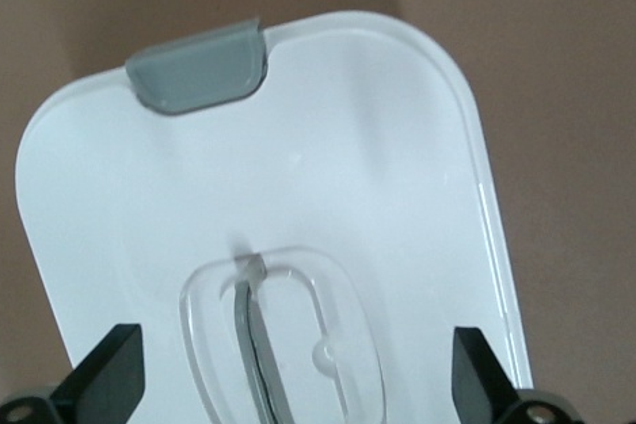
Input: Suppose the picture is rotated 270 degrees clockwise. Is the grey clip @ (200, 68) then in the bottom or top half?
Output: bottom
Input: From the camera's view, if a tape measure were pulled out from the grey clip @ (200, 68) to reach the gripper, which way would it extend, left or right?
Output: right
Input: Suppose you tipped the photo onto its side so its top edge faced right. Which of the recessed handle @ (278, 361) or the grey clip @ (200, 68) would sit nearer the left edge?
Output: the recessed handle
